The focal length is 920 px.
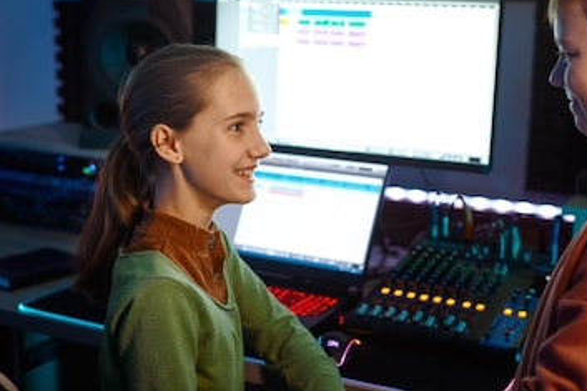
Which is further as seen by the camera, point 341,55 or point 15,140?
point 15,140

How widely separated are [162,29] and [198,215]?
0.91 m

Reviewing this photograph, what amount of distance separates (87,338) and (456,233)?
0.73 m

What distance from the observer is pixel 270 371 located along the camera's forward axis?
4.60 feet

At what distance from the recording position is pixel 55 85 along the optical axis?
2.83 meters

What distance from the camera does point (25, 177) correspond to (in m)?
2.15

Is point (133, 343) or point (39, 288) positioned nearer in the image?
point (133, 343)

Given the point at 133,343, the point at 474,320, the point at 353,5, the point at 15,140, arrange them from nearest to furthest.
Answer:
the point at 133,343
the point at 474,320
the point at 353,5
the point at 15,140

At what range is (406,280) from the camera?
1.57 meters

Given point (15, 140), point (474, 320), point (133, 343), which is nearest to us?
point (133, 343)

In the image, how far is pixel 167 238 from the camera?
4.05 feet

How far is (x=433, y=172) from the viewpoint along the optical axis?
2026mm

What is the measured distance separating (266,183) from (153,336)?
2.35 ft

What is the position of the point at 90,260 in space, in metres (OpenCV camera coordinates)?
(-0.30, 0.10, 1.36)

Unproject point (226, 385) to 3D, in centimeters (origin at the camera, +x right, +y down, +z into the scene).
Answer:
(-9, 25, 120)

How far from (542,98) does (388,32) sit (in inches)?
15.8

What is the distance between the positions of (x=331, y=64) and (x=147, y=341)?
0.84 meters

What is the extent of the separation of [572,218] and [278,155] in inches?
22.5

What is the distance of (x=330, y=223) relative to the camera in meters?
1.72

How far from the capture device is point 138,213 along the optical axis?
4.34ft

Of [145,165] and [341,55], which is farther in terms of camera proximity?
[341,55]

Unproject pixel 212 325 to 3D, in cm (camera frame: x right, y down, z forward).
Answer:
(-10, 17, 117)

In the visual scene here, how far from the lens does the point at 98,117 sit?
2120mm
